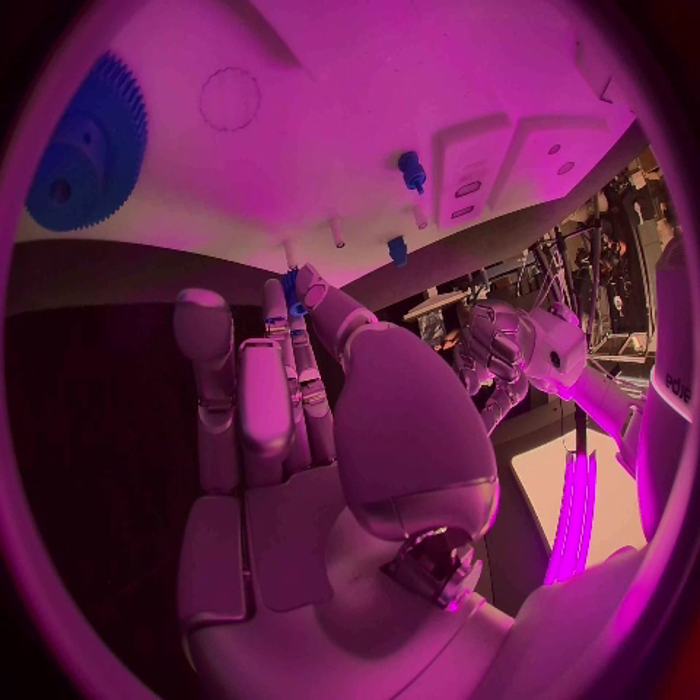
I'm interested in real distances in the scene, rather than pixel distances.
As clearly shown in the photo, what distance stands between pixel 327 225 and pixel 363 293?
25.8 centimetres

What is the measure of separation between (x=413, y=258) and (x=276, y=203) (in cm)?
23.6

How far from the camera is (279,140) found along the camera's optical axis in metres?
0.065

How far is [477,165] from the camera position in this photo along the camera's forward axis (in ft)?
0.309

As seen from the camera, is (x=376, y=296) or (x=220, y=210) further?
(x=376, y=296)

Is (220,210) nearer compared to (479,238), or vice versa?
(220,210)

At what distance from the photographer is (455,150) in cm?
8.3

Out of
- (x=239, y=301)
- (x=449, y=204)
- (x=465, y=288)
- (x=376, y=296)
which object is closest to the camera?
(x=449, y=204)

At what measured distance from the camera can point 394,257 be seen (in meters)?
0.199

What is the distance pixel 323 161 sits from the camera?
0.278 ft

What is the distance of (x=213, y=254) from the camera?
0.382 feet

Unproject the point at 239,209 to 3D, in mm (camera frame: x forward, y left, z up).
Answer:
(93, 61, 65)

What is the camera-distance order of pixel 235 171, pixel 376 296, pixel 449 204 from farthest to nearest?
pixel 376 296 > pixel 449 204 > pixel 235 171

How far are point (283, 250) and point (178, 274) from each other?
0.294ft

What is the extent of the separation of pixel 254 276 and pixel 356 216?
4.28 inches

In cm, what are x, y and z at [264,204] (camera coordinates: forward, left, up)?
(9.9, 4.7, 6.9)

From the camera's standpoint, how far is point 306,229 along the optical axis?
139 mm

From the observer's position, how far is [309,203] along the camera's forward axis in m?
0.113

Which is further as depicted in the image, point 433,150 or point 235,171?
point 433,150

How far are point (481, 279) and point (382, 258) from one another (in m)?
1.318

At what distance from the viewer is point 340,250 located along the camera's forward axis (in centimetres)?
18.9

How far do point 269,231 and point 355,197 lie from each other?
0.063m

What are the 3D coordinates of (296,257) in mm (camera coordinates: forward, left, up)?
(172, 45, 69)
